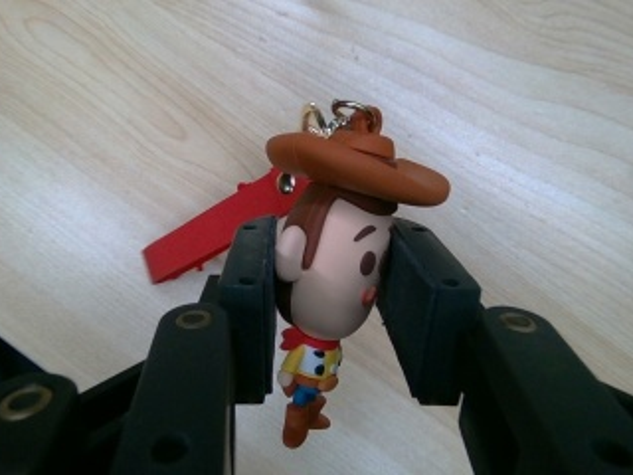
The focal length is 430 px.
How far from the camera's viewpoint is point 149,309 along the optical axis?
0.205 meters

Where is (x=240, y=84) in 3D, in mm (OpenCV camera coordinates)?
(-38, -75, 209)

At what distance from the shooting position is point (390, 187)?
0.278 feet

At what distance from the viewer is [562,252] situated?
0.678 feet

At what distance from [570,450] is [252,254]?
60 millimetres

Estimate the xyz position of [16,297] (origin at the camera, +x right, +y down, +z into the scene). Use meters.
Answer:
(-0.149, 0.030, 0.205)

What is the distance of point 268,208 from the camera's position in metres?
0.191

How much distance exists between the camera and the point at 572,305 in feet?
0.675

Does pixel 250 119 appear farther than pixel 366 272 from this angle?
Yes

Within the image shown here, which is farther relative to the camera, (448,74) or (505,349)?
(448,74)

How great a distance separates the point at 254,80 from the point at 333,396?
157mm

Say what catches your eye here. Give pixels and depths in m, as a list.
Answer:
- red strap (220, 224): 0.193 m
- small cowboy figure keychain (333, 268): 0.091 m

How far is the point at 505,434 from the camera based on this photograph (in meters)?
0.062

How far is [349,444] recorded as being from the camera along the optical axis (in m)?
0.203

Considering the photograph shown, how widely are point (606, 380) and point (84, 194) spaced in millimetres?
264

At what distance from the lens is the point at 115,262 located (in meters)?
0.205

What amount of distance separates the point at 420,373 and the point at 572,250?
0.532 feet

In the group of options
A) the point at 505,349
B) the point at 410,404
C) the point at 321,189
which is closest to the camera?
the point at 505,349
